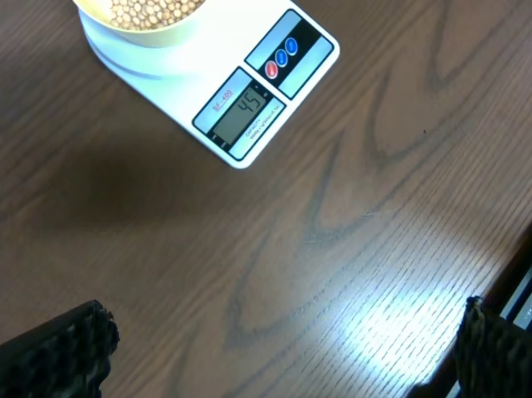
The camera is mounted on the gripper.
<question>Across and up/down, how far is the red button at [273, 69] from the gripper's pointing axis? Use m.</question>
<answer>0.014 m to the left, then 0.035 m up</answer>
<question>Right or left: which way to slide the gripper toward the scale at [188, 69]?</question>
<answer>left</answer>
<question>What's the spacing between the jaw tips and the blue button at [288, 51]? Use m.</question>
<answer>0.289 m</answer>
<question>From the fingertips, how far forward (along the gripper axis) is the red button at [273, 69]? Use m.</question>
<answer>0.275 m</answer>
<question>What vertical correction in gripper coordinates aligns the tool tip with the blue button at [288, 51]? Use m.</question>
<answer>0.049 m up</answer>
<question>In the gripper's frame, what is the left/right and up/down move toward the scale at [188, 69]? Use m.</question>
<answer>0.086 m to the left, then 0.037 m up</answer>
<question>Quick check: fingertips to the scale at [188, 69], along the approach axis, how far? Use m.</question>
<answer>0.258 m</answer>
